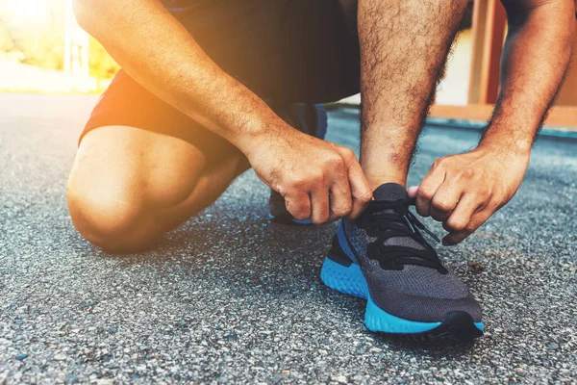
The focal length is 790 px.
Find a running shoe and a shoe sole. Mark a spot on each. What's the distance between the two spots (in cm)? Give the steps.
Running shoe: pixel (399, 273), depth ≈ 103.2 cm
Shoe sole: pixel (393, 322), depth ≈ 99.1 cm
Offset across the image ≈ 5.9 cm
Depth offset = 103.2 - 99.1 = 4.1 cm
Distance = sqrt(offset across the image^2 + depth offset^2) = sqrt(5.9^2 + 4.1^2) = 7.2 cm
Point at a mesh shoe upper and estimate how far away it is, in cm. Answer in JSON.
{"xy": [409, 276], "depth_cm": 102.5}
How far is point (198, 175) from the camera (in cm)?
136.9
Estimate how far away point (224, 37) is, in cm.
139.2
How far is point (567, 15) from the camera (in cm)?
126.8
